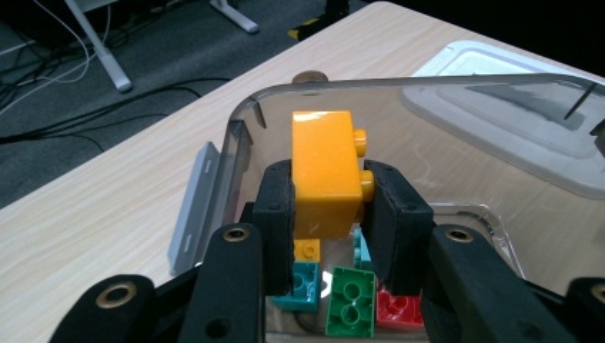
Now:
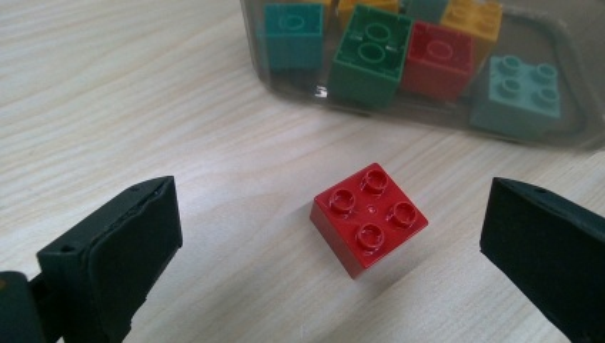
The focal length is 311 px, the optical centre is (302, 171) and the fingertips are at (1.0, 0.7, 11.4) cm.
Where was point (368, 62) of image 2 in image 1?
[350, 325]
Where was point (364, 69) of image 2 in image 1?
[347, 337]
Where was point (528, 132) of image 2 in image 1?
out of view
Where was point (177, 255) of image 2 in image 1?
out of view
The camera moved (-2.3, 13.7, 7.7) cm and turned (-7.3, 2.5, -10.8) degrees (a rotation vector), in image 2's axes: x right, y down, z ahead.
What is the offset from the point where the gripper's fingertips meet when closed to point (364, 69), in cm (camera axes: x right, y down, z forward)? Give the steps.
In image 1: (347, 337)
Lens distortion: small
Without the rotation = (347, 337) rotated by (7.3, -2.5, 10.8) degrees = (305, 293)
Parallax in y = 293 - 69 = 224 px
Pixels from centre = 293 - 171 = 122 px
Depth = (focal length · move down - pixels from centre · move ahead) / parallax = (311 · 13.7 - 122 · 7.7) / 224 = (4260.7 - 939.4) / 224 = 3321.3 / 224 = 14.8 cm
Right of the camera = (x - centre x) · depth / focal length = (364 - 302) · 14.8 / 311 = 3.0 cm
Down from the camera = (y - centre y) · depth / focal length = (69 - 171) · 14.8 / 311 = -4.9 cm
Offset = (right, down, depth) - fingertips = (3.0, -4.9, 14.8) - (1.0, 0.7, 11.4) = (2.0, -5.6, 3.4) cm
Between the fingers? no
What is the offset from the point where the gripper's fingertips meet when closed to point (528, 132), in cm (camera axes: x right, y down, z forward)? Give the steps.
In image 1: out of view, so can't triangulate
Depth by eye ≈ 15.2 cm
Right of the camera ≈ 11.2 cm
Down from the camera ≈ -2.0 cm
Offset = (right, down, depth) - fingertips = (11.2, -2.0, 15.2) - (1.0, 0.7, 11.4) = (10.2, -2.7, 3.8) cm
Between the fingers? no
